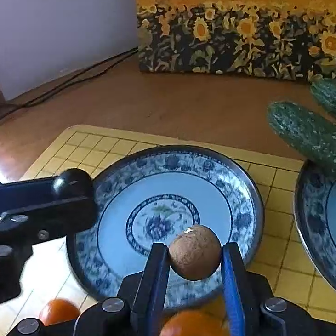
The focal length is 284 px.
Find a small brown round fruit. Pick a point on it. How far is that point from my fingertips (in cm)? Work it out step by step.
Where the fingertips would meet: pixel (198, 256), depth ≈ 12.9 cm
Small brown round fruit: pixel (194, 252), depth ≈ 10.9 cm
Forward = object depth - fingertip depth = 10.9 - 12.9 = -2.0 cm
Right of the fingertips ≈ -0.2 cm
Down from the fingertips ≈ -0.8 cm
Total distance = √(forward² + right² + down²) = √((-2.0)² + (-0.2)² + (-0.8)²) = 2.2 cm
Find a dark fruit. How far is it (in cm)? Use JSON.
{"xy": [72, 183], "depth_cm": 14.5}
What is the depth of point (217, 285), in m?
0.163
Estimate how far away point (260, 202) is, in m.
0.193
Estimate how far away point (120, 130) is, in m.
0.305
